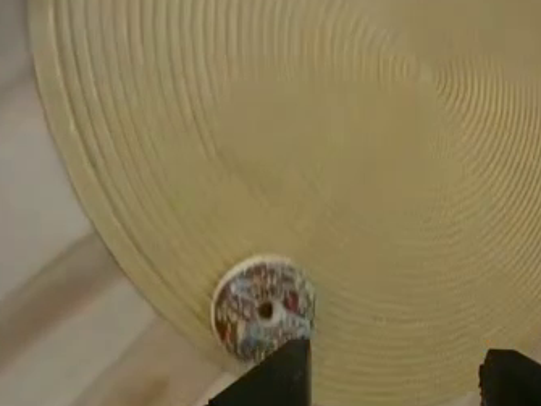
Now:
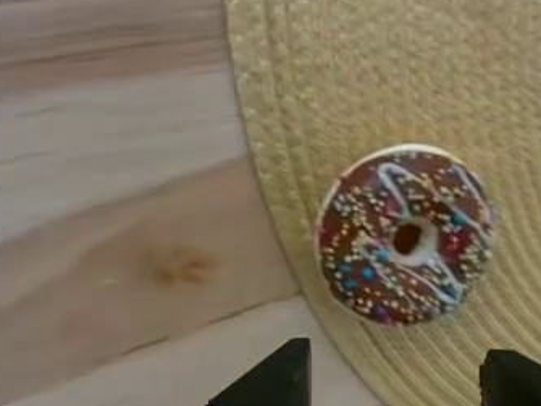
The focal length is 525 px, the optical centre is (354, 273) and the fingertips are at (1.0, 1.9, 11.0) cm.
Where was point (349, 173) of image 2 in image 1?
[217, 297]
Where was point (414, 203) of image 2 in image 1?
[257, 295]
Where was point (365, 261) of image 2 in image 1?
[248, 336]
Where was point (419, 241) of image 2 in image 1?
[273, 310]
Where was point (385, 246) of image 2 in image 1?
[254, 323]
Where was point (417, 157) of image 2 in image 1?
[247, 273]
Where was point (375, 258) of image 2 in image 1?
[252, 332]
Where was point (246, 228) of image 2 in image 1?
[175, 351]
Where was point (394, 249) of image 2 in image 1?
[262, 320]
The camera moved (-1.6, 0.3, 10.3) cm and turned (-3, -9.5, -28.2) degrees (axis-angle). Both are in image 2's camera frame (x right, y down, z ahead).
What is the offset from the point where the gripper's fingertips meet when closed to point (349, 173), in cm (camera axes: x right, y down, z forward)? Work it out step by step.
Same point in image 1: (217, 297)
Lens distortion: small
Without the rotation = (217, 297) rotated by (3, 9.5, 28.2) degrees = (315, 225)
Shift in y = 225 − 173 = 52 px
Pixels from centre = 225 − 273 = -48 px
Depth = (focal length × move down − pixels from centre × move ahead) ÷ shift = (525 × 0.3 − (-48) × 10.3) ÷ 52 = (157.5 − (-494.4)) ÷ 52 = 651.9 ÷ 52 = 12.5 cm
Right of the camera = (x − centre x) × depth ÷ focal length = (349 − 354) × 12.5 ÷ 525 = -0.1 cm
Down from the camera = (y − centre y) × depth ÷ focal length = (173 − 273) × 12.5 ÷ 525 = -2.4 cm
Offset = (right, down, depth) − fingertips = (-0.1, -2.4, 12.5) − (1.0, 1.9, 11.0) = (-1.1, -4.3, 1.5) cm
Is that point where the fingertips would close? no
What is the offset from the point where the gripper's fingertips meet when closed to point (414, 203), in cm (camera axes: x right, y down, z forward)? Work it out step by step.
Same point in image 1: (257, 295)
Lens distortion: small
Without the rotation = (257, 295) rotated by (3, 9.5, 28.2) degrees = (349, 242)
Shift in x = 349 − 414 = -65 px
Pixels from centre = 349 − 354 = -5 px
Depth = (focal length × move right − pixels from centre × move ahead) ÷ shift = (525 × (-1.6) − (-5) × 10.3) ÷ (-65) = (-840 − (-51.5)) ÷ (-65) = -788.5 ÷ (-65) = 12.1 cm
Right of the camera = (x − centre x) × depth ÷ focal length = (414 − 354) × 12.1 ÷ 525 = 1.4 cm
Down from the camera = (y − centre y) × depth ÷ focal length = (203 − 273) × 12.1 ÷ 525 = -1.6 cm
Offset = (right, down, depth) − fingertips = (1.4, -1.6, 12.1) − (1.0, 1.9, 11.0) = (0.4, -3.5, 1.1) cm
Is that point where the fingertips would close? no
